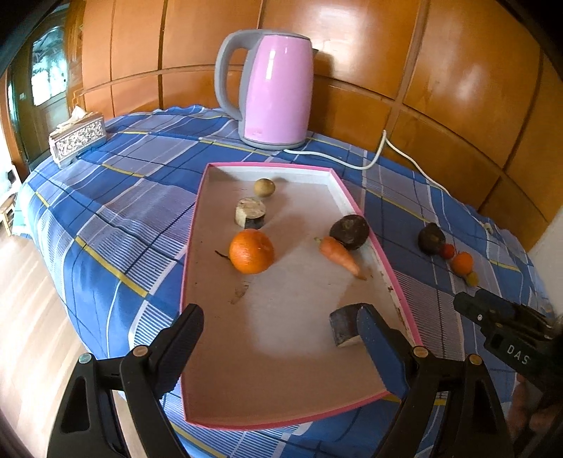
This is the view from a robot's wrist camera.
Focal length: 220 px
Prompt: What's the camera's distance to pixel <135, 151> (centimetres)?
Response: About 36 centimetres.

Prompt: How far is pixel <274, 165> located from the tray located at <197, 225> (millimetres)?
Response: About 150 millimetres.

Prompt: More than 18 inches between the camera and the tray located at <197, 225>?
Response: No.

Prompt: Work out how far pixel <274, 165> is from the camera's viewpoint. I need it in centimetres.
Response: About 30 centimetres.

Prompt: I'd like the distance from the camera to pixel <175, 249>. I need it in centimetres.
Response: About 21 centimetres.

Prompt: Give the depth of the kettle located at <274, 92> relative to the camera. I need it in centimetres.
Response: About 31 centimetres.

